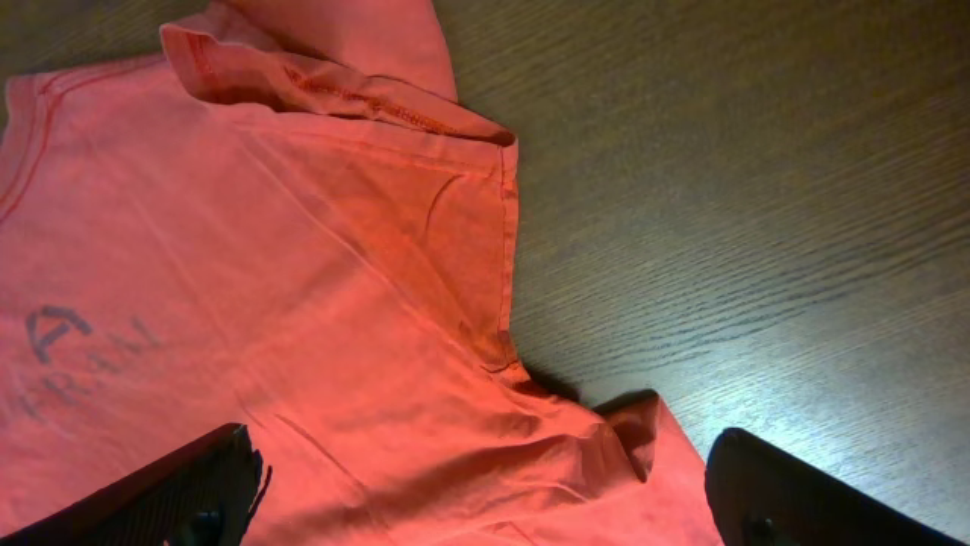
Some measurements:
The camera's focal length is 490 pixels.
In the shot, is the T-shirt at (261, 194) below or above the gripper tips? above
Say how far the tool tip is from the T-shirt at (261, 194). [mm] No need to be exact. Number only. 228
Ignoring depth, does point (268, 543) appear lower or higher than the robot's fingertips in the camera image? lower
